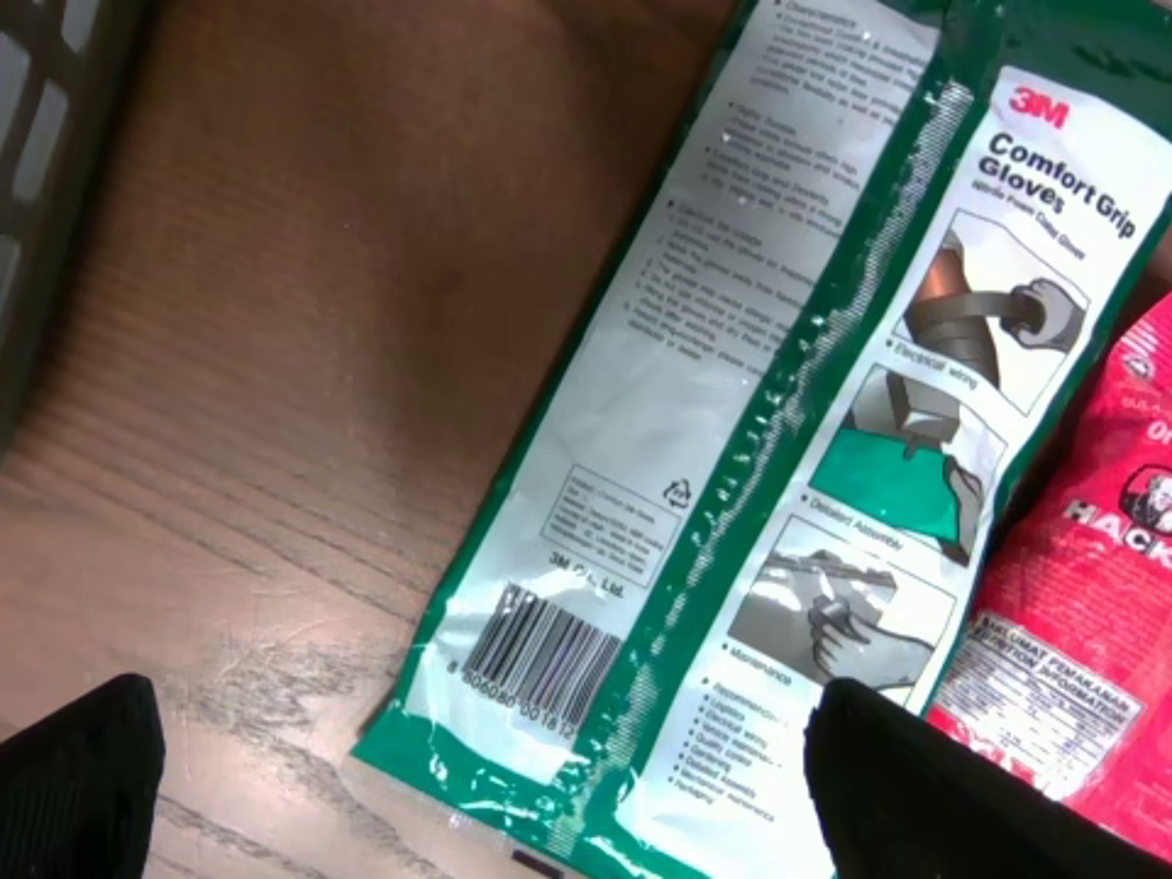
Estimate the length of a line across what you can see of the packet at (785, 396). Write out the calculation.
Physical size ~ 12.6 cm
Endpoints: (593, 298), (999, 507)
Size in pixels = sqrt((999 - 593)**2 + (507 - 298)**2) = 457 px
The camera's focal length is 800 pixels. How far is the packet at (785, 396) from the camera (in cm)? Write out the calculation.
Distance = focal length * physical size / size in pixels = 800 * 12.6 / 457 = 22.1 cm
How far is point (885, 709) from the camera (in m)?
0.082
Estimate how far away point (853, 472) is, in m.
0.216
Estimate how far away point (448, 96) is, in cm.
23.2
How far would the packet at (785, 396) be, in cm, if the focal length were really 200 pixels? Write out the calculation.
Distance = focal length * physical size / size in pixels = 200 * 12.6 / 457 = 5.5 cm
